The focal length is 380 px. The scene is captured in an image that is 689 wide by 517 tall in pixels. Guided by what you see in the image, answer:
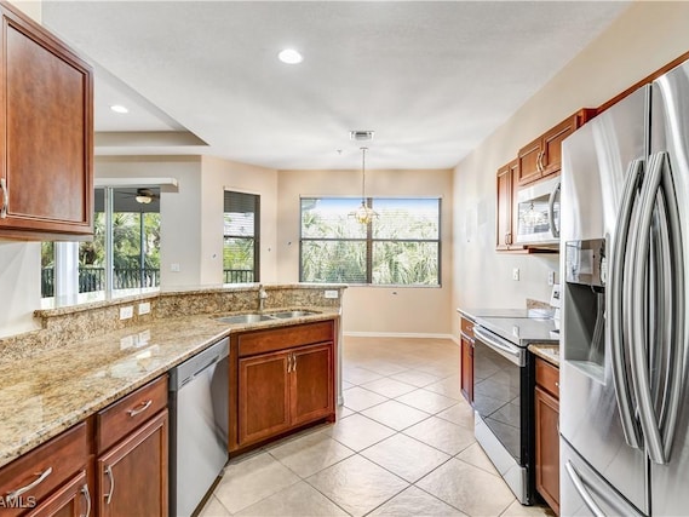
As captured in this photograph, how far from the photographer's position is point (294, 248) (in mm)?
6498

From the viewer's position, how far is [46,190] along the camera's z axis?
1.50m

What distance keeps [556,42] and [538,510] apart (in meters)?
2.87

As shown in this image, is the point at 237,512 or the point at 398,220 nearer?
the point at 237,512

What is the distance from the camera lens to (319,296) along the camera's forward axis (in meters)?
3.50

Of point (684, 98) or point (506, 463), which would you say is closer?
point (684, 98)

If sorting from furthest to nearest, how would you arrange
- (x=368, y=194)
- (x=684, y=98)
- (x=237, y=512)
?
(x=368, y=194) → (x=237, y=512) → (x=684, y=98)

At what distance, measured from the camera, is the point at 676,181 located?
0.93 m

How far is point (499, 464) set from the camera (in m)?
2.42

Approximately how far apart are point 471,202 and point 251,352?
384 cm

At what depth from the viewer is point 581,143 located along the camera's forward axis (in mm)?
1392

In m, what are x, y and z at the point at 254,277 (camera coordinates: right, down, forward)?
(-1.48, 0.32, 6.18)

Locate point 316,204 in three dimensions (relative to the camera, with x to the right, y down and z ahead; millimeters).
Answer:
(-488, -949, 6545)

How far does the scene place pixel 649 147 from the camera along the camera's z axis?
1.03 meters

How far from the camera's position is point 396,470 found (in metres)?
2.48

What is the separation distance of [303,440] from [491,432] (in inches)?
53.1

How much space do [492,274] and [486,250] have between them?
1.22 ft

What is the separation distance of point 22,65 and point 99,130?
410 cm

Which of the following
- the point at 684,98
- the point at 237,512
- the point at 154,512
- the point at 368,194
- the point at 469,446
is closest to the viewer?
the point at 684,98

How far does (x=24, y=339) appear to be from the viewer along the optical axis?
66.6 inches

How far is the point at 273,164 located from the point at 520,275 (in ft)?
13.4

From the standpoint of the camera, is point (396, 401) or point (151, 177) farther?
point (151, 177)

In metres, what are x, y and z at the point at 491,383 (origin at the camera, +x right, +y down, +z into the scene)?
(0.97, 0.83, 2.52)
